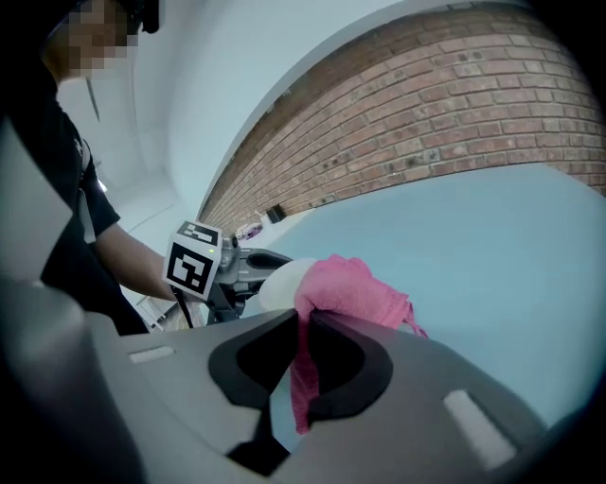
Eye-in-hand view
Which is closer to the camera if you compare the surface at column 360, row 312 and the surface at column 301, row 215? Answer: surface at column 360, row 312
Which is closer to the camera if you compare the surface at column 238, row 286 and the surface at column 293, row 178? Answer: surface at column 238, row 286
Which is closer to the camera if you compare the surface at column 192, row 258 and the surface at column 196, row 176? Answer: surface at column 192, row 258
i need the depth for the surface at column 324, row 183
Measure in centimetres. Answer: 76.8
